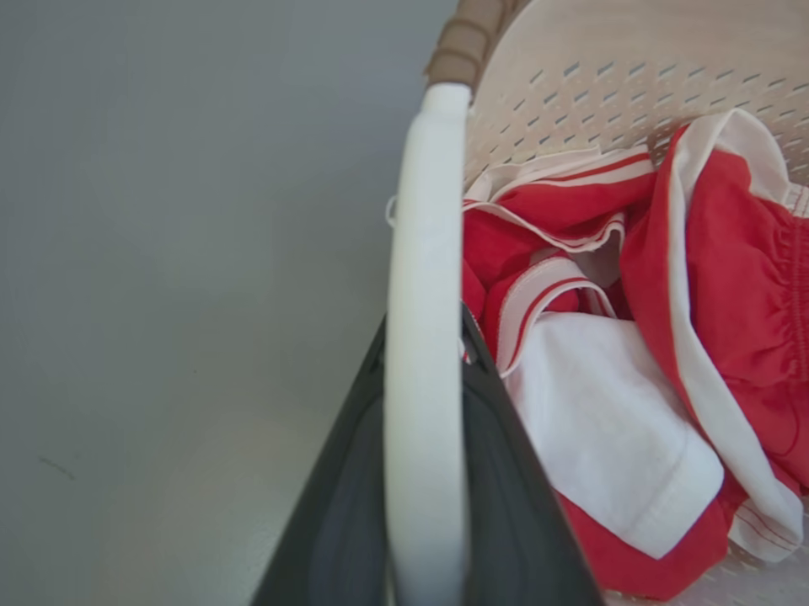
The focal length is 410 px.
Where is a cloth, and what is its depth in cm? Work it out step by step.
Pixel: (626, 455)
Edge pixels: (540, 318), (678, 541)
Size in the image = sqrt((678 - 540)^2 + (541 - 318)^2) = 262 px
Physical size ≈ 9.8 cm
Distance from the camera = focal length * physical size / size in the image = 410 * 9.8 / 262 = 15.3 cm
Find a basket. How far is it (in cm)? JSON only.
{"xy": [600, 72], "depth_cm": 13.7}
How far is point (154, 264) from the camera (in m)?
0.200
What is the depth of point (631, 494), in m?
0.148
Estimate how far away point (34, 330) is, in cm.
19.2
